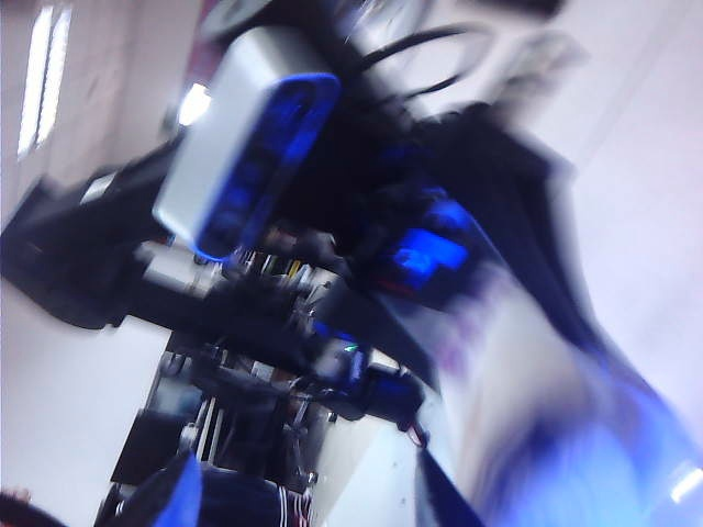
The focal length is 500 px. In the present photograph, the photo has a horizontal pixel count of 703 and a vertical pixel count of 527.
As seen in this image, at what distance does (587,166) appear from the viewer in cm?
43.2

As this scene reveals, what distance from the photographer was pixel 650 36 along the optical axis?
409mm

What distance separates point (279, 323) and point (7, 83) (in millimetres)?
3818

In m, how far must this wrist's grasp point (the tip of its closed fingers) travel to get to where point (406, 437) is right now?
0.51

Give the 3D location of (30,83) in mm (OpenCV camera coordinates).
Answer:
(-2323, -1263, 3547)

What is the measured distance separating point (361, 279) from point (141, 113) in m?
5.08

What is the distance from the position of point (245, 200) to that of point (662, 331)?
27.7cm

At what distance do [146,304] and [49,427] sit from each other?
3704 mm

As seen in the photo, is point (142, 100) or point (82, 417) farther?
point (142, 100)

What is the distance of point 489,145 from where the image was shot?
0.17 metres

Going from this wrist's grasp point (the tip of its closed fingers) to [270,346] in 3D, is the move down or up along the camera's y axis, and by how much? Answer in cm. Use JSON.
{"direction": "down", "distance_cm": 4.8}

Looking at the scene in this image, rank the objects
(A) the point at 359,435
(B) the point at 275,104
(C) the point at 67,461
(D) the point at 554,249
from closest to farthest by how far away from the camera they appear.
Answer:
(B) the point at 275,104, (D) the point at 554,249, (A) the point at 359,435, (C) the point at 67,461

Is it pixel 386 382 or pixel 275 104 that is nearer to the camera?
pixel 275 104

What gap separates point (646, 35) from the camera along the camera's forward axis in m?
0.41

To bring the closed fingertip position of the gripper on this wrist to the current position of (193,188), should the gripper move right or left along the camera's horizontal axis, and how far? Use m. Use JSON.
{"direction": "left", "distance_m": 0.042}

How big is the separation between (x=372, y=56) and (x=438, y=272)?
4.43 inches

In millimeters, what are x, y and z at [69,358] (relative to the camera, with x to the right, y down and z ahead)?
(-2073, 695, 3614)

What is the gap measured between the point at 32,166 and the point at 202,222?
4.52 metres

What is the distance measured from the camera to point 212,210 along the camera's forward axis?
0.512ft

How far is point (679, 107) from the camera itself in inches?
14.02

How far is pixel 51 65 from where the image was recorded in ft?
12.02

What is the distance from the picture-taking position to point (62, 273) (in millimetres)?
428

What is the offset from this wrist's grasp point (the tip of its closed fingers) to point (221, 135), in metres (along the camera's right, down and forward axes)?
(-0.031, -0.075, 0.052)

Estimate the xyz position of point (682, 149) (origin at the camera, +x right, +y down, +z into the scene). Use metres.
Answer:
(0.221, -0.076, 0.342)

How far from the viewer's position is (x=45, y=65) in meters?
3.60

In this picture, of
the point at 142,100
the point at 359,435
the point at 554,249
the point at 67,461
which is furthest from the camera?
the point at 142,100
